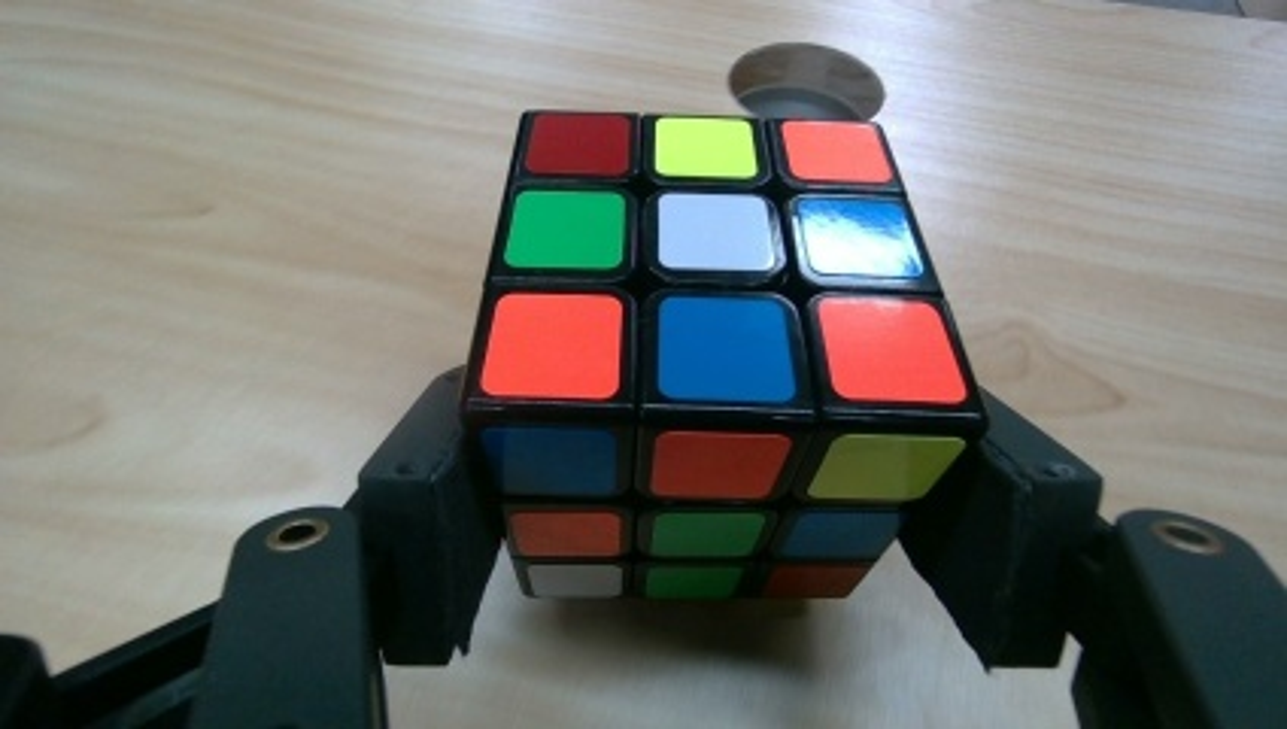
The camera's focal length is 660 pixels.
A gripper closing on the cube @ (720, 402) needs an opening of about 0.051 m.
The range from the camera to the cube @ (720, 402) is 0.064 m.
